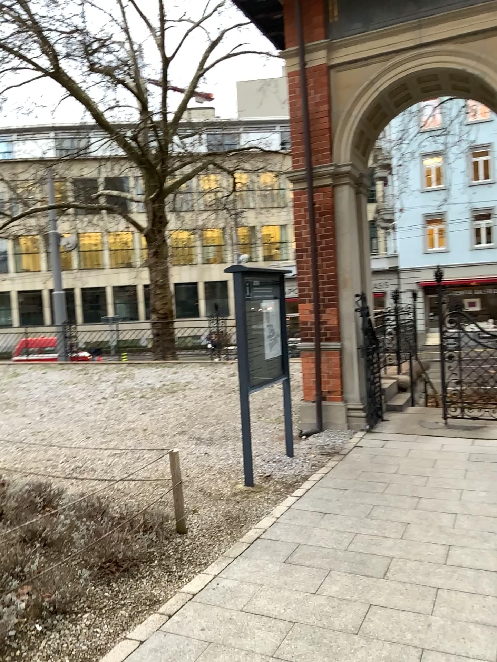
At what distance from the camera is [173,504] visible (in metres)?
3.76

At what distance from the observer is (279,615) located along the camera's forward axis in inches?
107

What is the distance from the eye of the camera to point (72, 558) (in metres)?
3.09

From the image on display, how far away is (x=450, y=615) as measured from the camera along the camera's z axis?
8.77 feet

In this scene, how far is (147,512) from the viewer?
355 cm

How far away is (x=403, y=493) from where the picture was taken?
14.6ft

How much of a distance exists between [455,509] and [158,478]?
2417 mm

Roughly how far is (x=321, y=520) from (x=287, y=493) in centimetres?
67

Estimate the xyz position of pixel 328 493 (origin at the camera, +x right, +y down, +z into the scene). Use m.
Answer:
(0.67, 1.41, 4.55)

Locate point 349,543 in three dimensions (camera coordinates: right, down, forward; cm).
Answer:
(66, 141, 354)

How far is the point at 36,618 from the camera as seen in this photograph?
2.76m

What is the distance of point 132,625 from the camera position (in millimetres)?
2686

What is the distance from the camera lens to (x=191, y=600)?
2.90 meters

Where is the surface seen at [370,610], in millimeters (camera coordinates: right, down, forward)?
(609, 1423, 2734)
